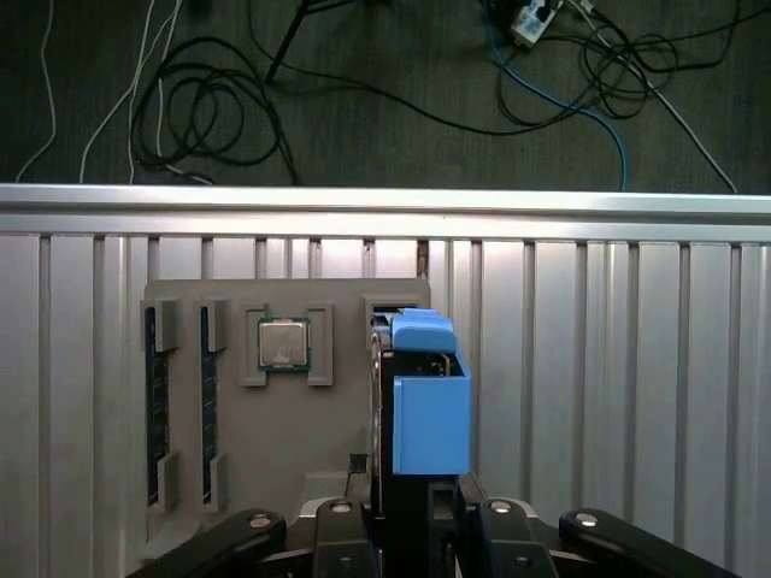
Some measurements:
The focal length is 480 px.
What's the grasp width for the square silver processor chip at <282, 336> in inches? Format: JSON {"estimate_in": 1.3}
